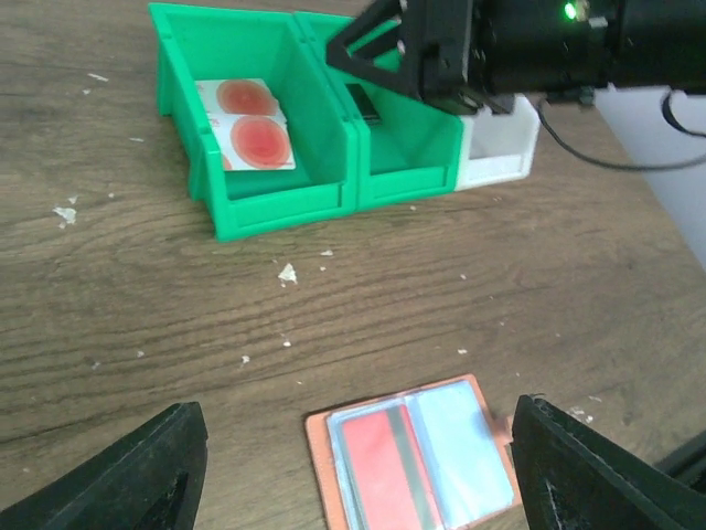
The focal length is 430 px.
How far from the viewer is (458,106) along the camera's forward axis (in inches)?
9.26

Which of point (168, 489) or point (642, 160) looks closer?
point (168, 489)

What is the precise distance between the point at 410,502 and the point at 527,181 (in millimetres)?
407

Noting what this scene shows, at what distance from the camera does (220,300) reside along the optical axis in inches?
12.60

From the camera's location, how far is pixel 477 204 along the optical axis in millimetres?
484

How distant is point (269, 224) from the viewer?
0.329 m

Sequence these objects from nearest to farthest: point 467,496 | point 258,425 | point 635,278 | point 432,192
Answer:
point 258,425 < point 467,496 < point 432,192 < point 635,278

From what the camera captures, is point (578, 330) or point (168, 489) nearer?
point (168, 489)

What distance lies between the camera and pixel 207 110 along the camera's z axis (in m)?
0.370

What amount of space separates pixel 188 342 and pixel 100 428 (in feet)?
0.234

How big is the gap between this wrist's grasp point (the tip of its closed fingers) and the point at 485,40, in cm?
19.0

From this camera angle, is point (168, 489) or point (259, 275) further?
point (259, 275)

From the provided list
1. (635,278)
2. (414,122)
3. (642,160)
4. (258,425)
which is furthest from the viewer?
(642,160)

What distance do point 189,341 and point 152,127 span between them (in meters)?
0.192

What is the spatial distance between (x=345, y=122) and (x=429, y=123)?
0.128 metres

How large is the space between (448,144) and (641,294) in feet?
1.065

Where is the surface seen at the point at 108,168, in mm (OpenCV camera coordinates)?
(-193, -78, 332)

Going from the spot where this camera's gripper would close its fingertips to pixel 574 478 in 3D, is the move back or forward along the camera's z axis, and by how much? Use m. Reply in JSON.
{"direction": "back", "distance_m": 0.026}

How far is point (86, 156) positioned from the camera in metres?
0.330

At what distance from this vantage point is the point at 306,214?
1.134 feet

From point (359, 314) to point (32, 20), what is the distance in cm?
37.5

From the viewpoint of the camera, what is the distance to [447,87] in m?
0.198

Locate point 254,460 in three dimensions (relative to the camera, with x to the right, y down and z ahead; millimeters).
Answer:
(-67, 125, 281)

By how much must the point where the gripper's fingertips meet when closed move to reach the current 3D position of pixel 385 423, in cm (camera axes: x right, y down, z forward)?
(2.0, 7.9, 22.2)

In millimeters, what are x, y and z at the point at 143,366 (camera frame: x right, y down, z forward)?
(-139, 63, 280)

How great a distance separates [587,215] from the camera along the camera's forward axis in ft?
1.844

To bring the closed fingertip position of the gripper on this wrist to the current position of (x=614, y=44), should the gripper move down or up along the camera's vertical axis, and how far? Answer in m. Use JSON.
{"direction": "up", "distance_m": 0.130}
